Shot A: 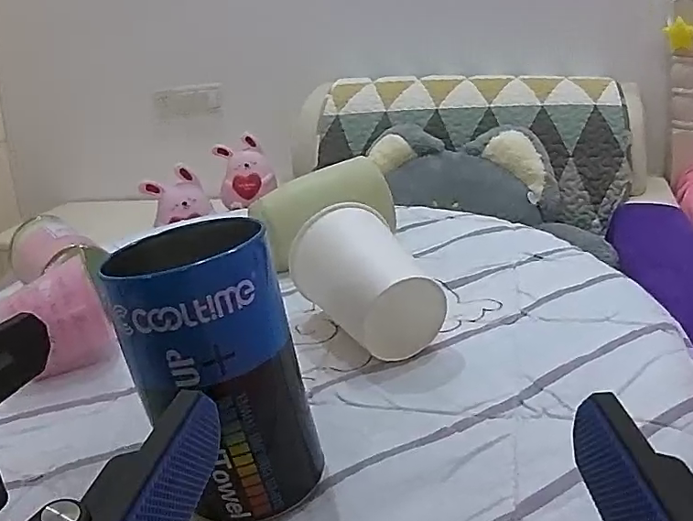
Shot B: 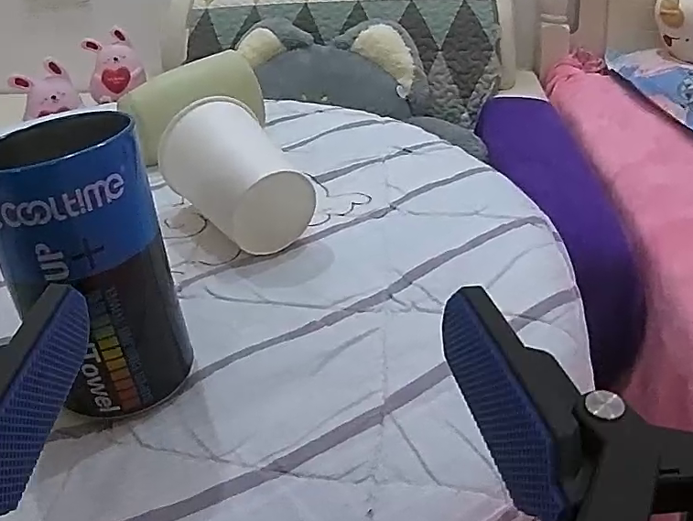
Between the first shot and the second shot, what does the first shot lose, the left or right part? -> Right
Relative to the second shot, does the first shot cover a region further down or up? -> Up
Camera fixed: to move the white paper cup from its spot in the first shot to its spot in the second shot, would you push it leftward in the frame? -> Yes
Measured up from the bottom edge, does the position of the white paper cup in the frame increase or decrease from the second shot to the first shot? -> Decrease
